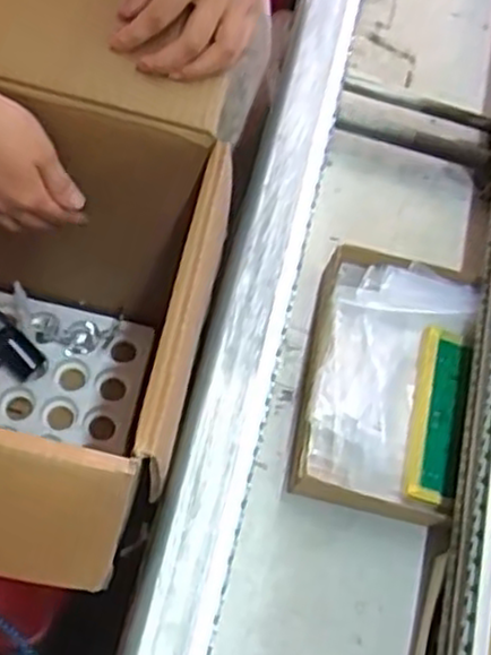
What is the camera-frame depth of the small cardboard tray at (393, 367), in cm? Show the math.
Opposite edges: (402, 258), (367, 510)
Physical size across the view ≈ 21.1 cm
Size in the image = √((402 − 367)² + (510 − 258)²) = 254 px
Focal length ≈ 810 px
Distance from the camera = focal length × physical size ÷ size in the image = 810 × 21.1 ÷ 254 = 67.3 cm
